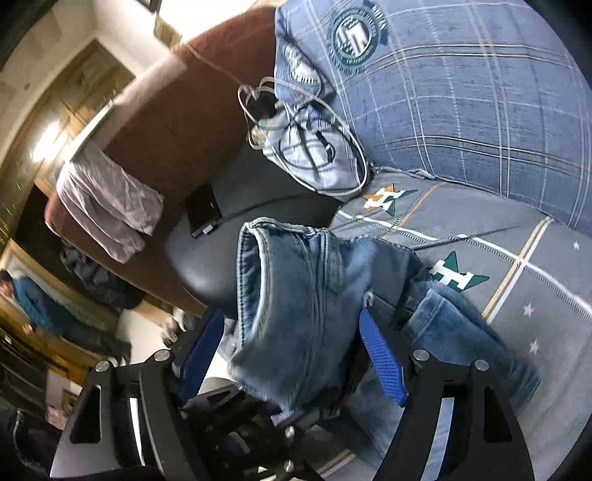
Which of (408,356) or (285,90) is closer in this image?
(408,356)

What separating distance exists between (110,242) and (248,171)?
1.308 feet

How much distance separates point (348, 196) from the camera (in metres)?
0.377

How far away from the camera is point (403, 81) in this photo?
240 mm

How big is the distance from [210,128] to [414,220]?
46.6 centimetres

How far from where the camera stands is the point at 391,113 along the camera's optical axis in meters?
0.296

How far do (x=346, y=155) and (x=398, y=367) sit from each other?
364 millimetres

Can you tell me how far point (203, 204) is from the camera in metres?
0.452

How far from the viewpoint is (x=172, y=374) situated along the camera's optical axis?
6.5cm

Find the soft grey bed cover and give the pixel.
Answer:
(518, 266)

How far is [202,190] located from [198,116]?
178 mm

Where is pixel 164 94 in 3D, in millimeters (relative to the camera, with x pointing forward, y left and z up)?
(368, 282, 344)

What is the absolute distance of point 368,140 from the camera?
0.367 metres

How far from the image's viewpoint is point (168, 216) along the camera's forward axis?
494 millimetres

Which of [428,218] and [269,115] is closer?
[428,218]

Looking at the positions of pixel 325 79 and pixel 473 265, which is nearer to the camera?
pixel 473 265

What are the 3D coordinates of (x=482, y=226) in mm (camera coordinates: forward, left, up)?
(235, -266, 30)

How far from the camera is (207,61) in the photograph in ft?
1.242
